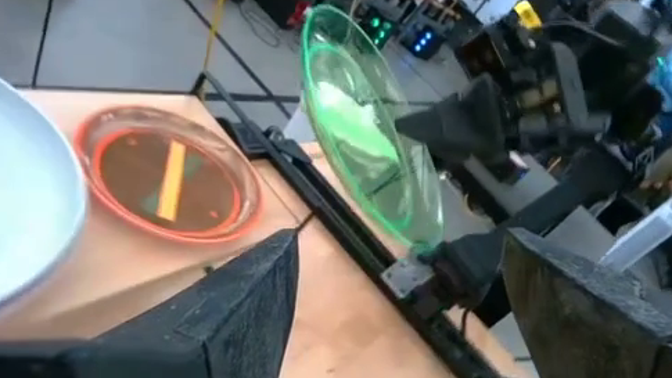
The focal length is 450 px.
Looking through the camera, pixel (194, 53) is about 107.4 in away.
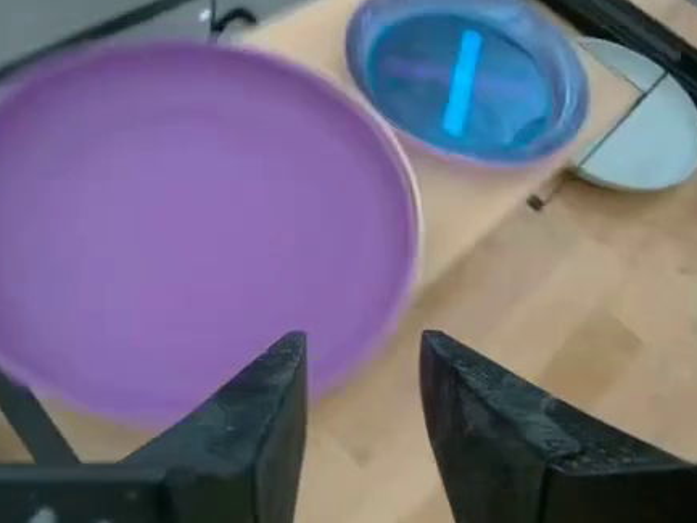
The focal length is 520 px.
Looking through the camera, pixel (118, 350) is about 7.9 in away.
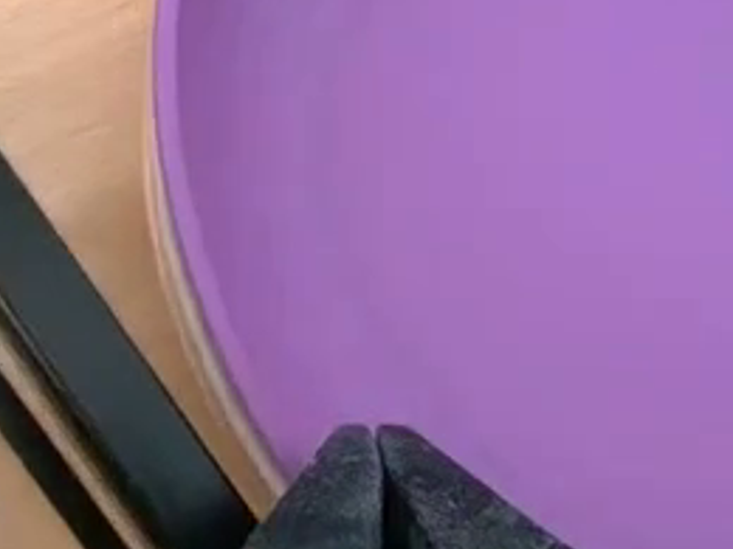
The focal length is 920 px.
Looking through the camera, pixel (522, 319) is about 6.2 in away.
